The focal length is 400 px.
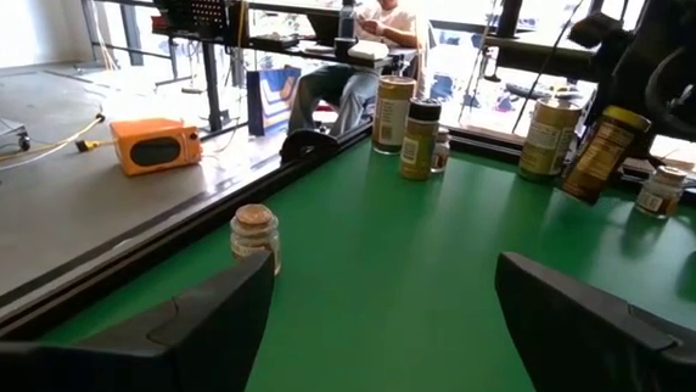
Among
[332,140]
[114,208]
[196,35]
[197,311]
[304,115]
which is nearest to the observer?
[197,311]

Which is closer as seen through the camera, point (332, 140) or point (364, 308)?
point (364, 308)

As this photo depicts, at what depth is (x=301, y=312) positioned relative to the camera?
1.031ft

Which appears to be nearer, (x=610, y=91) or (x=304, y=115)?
(x=610, y=91)

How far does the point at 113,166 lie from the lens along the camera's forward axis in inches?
91.47

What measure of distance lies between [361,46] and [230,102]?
1.73 meters

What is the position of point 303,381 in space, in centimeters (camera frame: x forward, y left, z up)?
(25.9, 2.9, -12.3)

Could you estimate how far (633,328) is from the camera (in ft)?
0.21

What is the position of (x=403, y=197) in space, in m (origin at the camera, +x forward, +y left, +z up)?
(0.498, -0.070, -0.002)

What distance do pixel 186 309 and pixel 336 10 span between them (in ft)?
7.37

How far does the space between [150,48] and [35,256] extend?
9.019 ft

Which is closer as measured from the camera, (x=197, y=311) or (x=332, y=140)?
(x=197, y=311)

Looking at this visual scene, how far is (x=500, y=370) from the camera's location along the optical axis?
0.904 feet

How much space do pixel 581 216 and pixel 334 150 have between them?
34.3cm

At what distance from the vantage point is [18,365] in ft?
0.11

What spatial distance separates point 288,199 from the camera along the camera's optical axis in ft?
1.56

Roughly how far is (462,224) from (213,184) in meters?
1.99

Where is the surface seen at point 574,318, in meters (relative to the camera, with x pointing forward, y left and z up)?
(0.074, -0.043, -0.023)

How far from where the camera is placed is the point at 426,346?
0.956 ft

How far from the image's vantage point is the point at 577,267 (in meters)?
0.39

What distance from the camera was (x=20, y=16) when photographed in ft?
11.70

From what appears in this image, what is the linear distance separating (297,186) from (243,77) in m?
2.97

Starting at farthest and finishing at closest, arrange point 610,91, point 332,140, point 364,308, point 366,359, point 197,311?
point 332,140, point 610,91, point 364,308, point 366,359, point 197,311
